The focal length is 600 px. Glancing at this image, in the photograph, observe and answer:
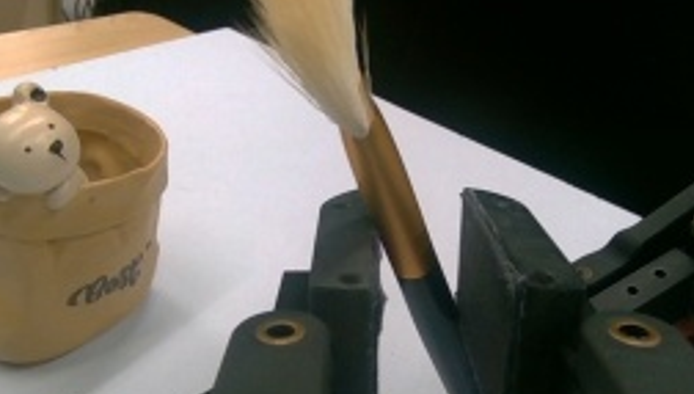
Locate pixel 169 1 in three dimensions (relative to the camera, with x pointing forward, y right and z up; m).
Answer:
(1.358, -0.393, 0.432)

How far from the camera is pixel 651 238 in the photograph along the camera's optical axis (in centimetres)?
17.4

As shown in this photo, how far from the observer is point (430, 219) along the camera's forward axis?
0.393 metres

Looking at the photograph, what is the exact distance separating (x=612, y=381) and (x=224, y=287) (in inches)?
9.58

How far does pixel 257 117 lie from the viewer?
44.8 cm

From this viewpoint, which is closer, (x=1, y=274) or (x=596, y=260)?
(x=596, y=260)

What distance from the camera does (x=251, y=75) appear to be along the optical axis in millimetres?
509

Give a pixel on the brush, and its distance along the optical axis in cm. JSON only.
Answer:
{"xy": [381, 191], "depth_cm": 9.6}

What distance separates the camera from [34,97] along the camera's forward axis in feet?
0.608

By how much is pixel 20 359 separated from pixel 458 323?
0.601 feet

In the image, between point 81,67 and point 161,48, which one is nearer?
point 81,67

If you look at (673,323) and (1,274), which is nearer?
(673,323)

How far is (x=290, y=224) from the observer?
13.61 inches

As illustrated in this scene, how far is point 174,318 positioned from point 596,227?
0.321 metres

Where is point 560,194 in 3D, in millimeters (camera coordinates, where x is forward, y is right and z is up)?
(477, 171, 2)

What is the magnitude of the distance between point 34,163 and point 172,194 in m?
0.167

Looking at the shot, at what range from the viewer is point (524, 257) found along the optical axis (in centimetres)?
8.2

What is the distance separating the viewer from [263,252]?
1.045 ft
